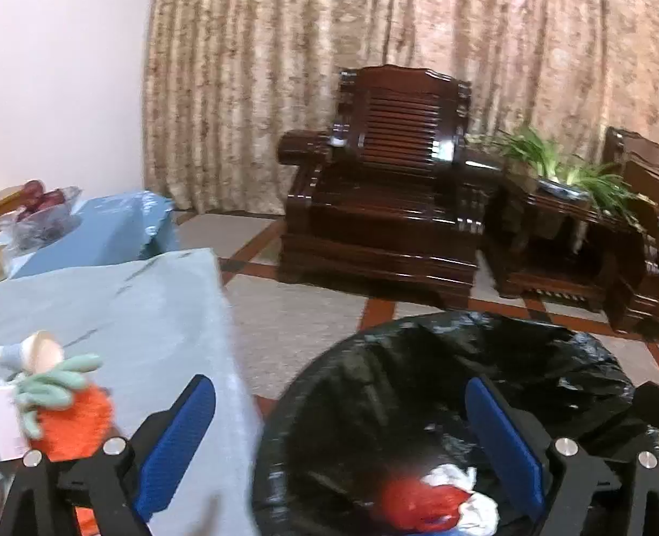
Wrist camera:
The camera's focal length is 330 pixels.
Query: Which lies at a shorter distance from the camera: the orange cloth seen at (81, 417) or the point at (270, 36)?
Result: The orange cloth seen at (81, 417)
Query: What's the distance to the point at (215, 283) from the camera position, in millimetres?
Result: 408 millimetres
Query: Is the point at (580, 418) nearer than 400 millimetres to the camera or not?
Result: Yes
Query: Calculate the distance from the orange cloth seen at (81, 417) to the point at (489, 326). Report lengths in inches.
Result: 15.2 inches
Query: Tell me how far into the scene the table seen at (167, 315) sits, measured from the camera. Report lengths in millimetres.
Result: 358 millimetres
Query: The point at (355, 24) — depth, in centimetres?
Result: 154.9 centimetres
